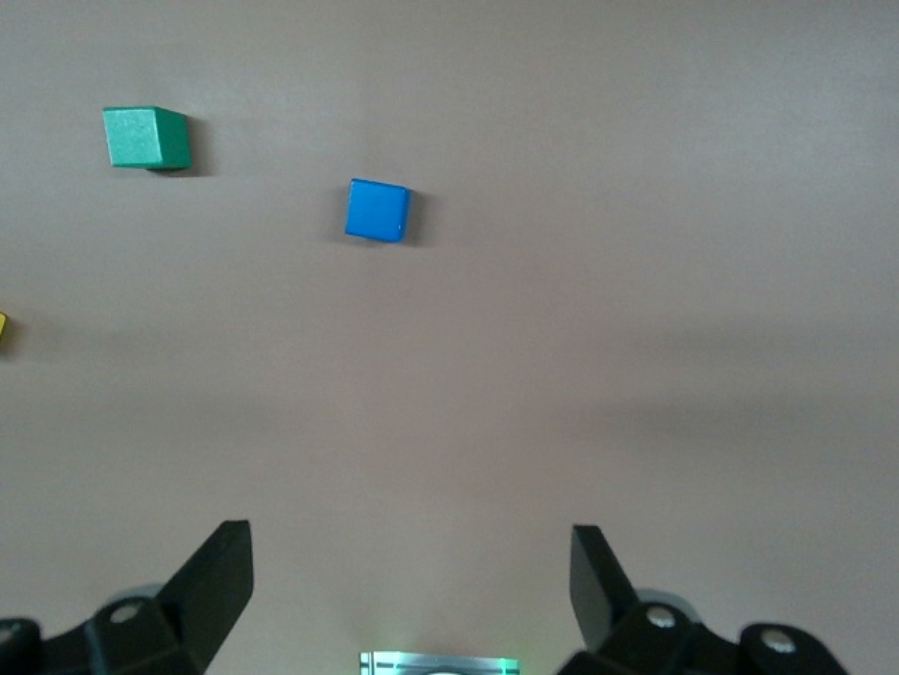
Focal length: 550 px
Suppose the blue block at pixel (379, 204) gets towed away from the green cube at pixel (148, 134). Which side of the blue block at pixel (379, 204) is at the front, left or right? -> Right.
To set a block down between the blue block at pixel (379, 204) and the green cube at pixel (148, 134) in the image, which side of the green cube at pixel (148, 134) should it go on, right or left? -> Right.
